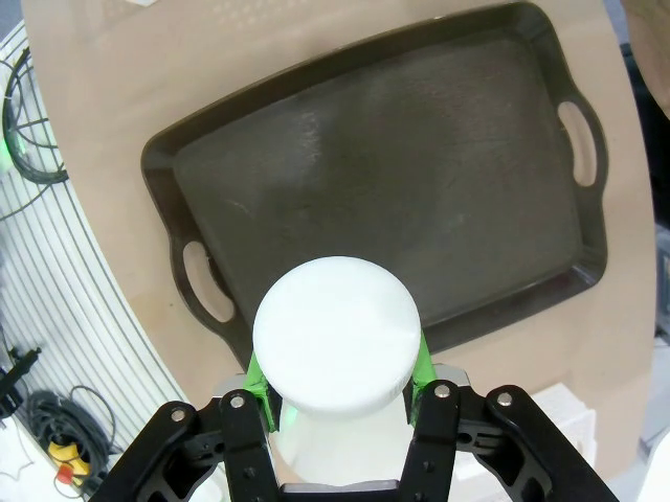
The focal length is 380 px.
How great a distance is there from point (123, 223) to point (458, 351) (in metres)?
0.375

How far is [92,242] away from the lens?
499 mm

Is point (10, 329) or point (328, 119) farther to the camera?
point (10, 329)

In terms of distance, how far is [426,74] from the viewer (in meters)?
0.294

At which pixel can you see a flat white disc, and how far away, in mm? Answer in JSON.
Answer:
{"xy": [337, 333], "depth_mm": 109}

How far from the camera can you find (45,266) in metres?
0.515

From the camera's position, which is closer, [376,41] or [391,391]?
[391,391]

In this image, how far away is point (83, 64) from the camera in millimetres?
289

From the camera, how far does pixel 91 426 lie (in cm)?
62.6

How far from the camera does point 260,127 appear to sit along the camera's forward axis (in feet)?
1.021

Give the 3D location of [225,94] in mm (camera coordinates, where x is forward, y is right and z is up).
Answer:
(305, -98, 146)

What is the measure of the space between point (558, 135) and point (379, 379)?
0.321 m

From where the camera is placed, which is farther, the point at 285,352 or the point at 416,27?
the point at 416,27

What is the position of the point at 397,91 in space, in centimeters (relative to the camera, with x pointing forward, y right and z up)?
(30.0, 5.2, 14.4)

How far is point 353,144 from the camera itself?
1.036ft

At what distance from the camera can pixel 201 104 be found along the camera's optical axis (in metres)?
0.308

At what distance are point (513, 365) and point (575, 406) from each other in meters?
0.091

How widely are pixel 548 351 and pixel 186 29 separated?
506 mm
